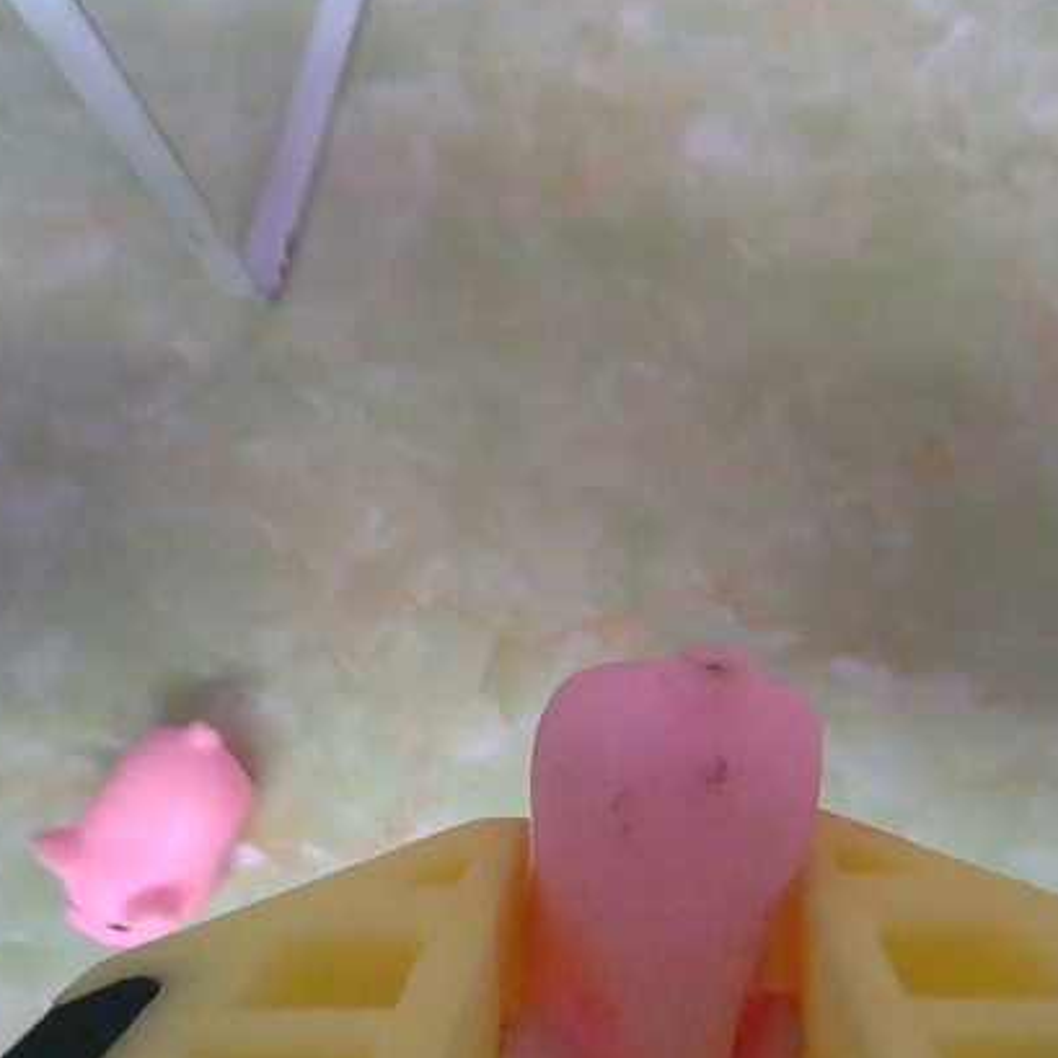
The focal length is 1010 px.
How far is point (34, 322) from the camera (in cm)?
26.2
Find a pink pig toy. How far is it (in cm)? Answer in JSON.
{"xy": [138, 865], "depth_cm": 20.3}
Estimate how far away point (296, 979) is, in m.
0.071
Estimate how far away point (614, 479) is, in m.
0.254
